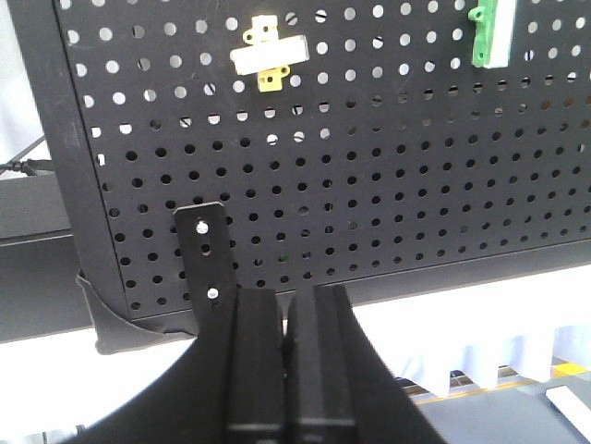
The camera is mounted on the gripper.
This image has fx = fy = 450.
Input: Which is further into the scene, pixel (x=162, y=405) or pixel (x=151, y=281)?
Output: Pixel (x=151, y=281) is further away.
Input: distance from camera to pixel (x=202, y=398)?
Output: It's 6.8 cm away.
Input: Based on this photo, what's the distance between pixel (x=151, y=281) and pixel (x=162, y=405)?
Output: Roughly 22.7 cm.
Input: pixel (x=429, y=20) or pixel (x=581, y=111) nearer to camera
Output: Pixel (x=429, y=20) is the nearer one.
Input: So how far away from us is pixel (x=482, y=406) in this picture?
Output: About 127.6 cm.
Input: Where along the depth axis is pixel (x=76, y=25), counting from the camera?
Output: Approximately 22.4 cm.
